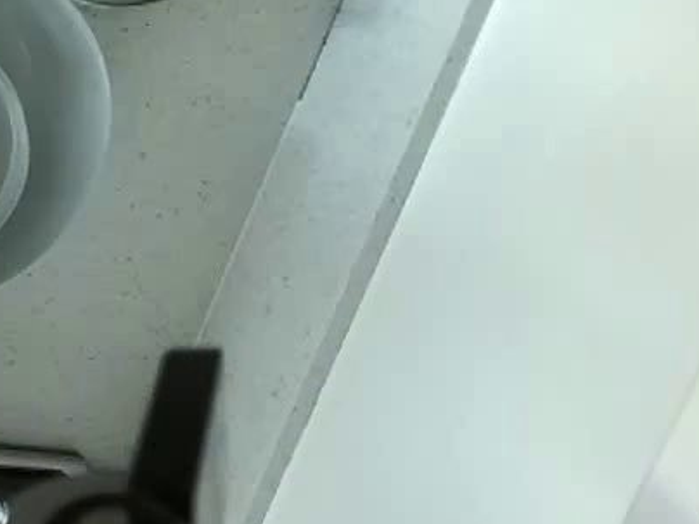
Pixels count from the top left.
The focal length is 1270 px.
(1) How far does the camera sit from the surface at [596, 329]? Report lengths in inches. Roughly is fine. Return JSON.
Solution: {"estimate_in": 25}
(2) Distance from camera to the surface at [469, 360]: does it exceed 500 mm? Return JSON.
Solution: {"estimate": true}
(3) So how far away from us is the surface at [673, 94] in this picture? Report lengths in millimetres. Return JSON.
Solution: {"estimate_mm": 628}
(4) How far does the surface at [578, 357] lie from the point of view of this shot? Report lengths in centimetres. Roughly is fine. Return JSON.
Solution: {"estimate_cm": 64}
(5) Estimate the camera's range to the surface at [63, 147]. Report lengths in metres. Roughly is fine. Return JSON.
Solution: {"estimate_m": 0.62}
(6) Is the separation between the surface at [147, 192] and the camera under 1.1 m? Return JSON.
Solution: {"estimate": true}
